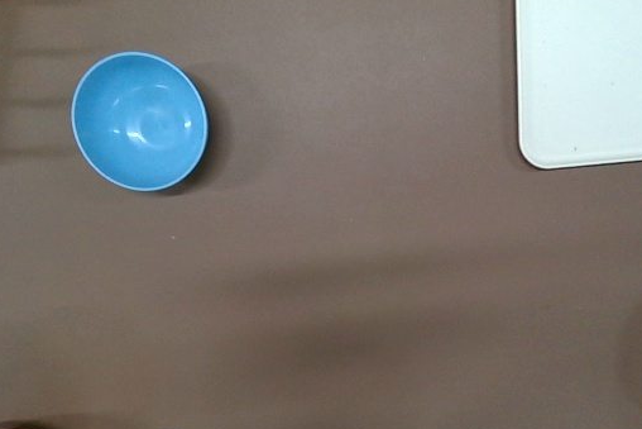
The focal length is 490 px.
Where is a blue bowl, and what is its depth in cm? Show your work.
Pixel: (138, 110)
Opposite edges: (139, 52), (139, 190)
Span in pixels = 190 - 52 = 138 px
True span ~ 13.6 cm
Depth = focal length * true span / span in pixels = 490 * 13.6 / 138 = 48.3 cm
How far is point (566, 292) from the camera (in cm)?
58.6
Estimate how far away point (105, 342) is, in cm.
58.9
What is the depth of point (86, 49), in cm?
51.8
